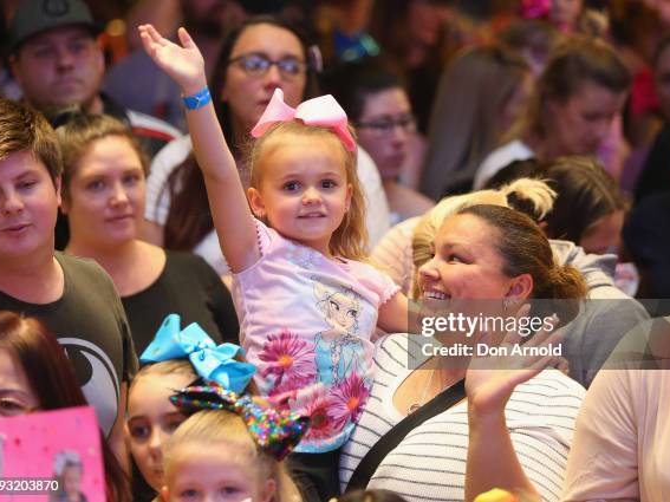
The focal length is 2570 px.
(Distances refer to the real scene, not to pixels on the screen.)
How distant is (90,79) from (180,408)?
3168mm

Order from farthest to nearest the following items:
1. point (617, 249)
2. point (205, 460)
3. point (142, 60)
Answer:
point (142, 60), point (617, 249), point (205, 460)

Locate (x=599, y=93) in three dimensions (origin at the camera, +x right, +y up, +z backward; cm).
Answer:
(94, 56, -912)

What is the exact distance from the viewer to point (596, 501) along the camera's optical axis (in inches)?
204

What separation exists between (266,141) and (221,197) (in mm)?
397

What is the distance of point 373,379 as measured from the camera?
19.9ft

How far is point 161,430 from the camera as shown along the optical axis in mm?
5527

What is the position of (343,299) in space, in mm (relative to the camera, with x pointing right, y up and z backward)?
(19, -114, -6038)

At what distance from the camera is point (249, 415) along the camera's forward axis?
5032mm

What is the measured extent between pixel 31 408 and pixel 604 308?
1.83 m

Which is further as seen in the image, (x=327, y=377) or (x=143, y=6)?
(x=143, y=6)

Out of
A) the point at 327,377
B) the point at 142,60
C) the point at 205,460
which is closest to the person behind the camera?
the point at 205,460

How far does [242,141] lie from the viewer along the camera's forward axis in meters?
7.43

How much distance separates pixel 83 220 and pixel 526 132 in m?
2.73

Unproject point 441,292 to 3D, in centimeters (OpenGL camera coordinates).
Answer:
(25, -10, -592)

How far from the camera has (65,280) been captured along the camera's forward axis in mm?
5865

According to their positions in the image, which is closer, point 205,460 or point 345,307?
point 205,460

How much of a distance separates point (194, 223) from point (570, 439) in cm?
214

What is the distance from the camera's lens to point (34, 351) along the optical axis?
4939 millimetres

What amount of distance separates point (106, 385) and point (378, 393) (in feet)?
2.18

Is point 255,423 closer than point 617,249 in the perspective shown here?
Yes

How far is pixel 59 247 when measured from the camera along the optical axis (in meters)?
7.24

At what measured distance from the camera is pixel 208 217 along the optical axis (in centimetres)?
753
